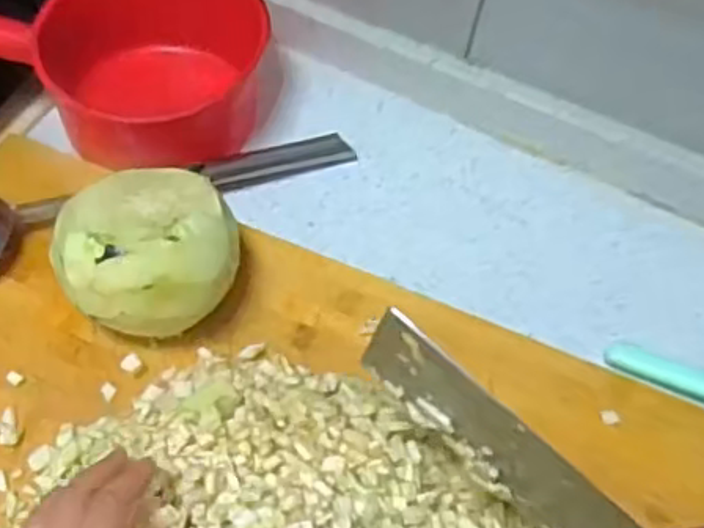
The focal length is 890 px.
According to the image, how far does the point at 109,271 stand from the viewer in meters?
0.50

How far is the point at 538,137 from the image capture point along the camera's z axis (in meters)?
0.71

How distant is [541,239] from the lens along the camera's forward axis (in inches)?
26.38

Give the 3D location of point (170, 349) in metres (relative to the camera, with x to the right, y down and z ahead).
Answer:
(-0.118, 0.056, 0.564)

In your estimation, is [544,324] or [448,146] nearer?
[544,324]

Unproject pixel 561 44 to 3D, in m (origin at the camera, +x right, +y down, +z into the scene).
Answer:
(0.136, -0.146, 0.644)

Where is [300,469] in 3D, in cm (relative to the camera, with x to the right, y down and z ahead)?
(-2.9, 11.5, 49.6)

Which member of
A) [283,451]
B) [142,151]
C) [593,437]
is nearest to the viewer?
[283,451]

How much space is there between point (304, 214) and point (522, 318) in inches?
6.60

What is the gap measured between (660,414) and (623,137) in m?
0.20

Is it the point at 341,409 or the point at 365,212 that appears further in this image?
the point at 365,212

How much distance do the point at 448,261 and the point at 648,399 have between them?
154 mm

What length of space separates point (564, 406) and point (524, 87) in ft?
0.78

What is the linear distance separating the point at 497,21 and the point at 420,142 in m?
0.10

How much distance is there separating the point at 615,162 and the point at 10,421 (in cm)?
46.0

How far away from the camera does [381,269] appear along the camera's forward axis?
25.53 inches

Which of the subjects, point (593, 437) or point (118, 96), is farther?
point (118, 96)

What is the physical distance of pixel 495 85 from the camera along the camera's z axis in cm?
69.8

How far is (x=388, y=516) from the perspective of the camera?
19.16 inches

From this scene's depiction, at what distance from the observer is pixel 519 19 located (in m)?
0.65

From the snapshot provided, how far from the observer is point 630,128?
2.183ft

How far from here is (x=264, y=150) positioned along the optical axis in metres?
0.69

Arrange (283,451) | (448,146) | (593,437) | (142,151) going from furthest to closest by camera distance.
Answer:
(448,146) > (142,151) > (593,437) > (283,451)
